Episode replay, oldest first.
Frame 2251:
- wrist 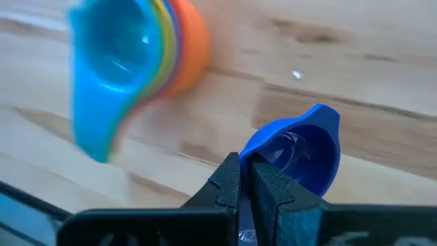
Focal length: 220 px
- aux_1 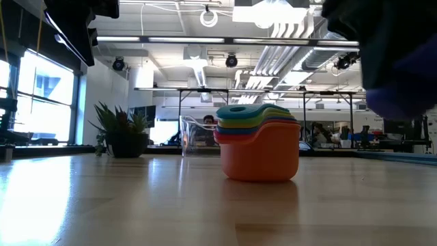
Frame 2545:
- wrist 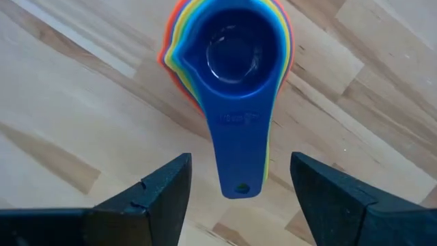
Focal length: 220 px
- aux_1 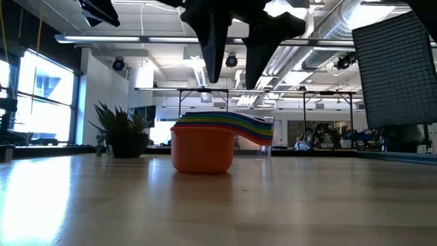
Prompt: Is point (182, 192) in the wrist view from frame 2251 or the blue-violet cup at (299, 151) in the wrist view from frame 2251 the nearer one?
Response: The blue-violet cup at (299, 151) in the wrist view from frame 2251.

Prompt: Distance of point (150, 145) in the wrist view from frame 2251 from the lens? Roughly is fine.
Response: 23 centimeters.

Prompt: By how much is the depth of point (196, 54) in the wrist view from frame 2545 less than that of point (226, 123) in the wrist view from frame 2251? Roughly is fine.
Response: 7 centimeters.

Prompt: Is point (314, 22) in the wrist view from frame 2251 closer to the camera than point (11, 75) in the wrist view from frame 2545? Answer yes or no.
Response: Yes.

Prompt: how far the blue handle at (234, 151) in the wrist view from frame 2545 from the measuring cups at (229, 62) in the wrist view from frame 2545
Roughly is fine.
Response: 6 centimeters.

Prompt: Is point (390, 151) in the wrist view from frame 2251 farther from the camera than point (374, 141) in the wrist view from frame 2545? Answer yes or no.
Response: No.

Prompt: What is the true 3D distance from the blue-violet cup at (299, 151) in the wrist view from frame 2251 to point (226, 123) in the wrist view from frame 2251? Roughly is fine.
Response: 8 centimeters.

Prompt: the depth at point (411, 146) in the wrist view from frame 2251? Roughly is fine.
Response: 16 centimeters.

